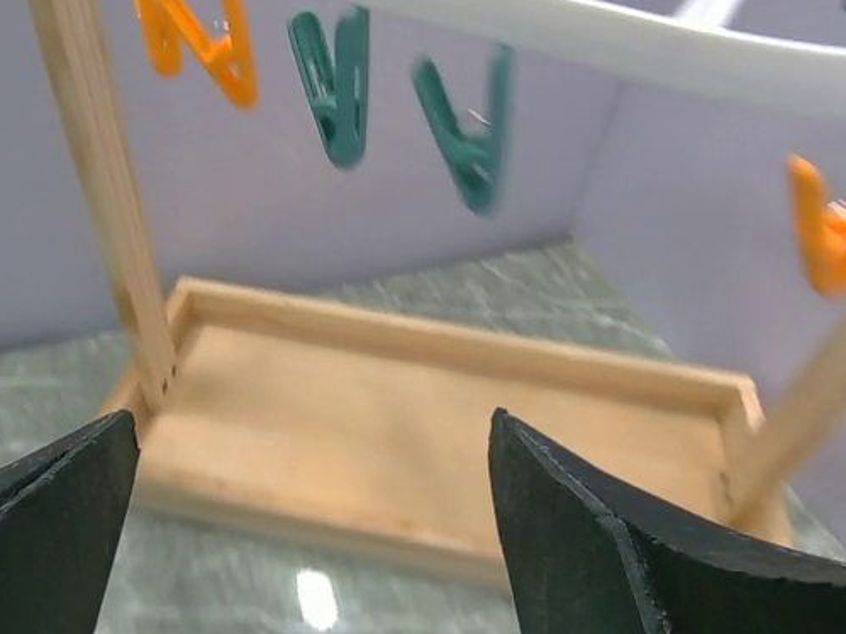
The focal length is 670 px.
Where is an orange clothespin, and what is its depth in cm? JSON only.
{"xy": [166, 16], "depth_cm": 28.0}
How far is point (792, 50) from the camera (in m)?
0.162
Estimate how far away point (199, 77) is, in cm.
57.7
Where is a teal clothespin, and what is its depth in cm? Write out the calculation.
Position in the image: (336, 83)
Endpoints: (304, 88), (367, 88)
Size in the image = 367 - 304 = 63 px
Physical size ≈ 2.3 cm
Distance = focal length · physical size / size in the image = 670 · 2.3 / 63 = 24.5 cm
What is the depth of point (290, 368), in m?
0.677
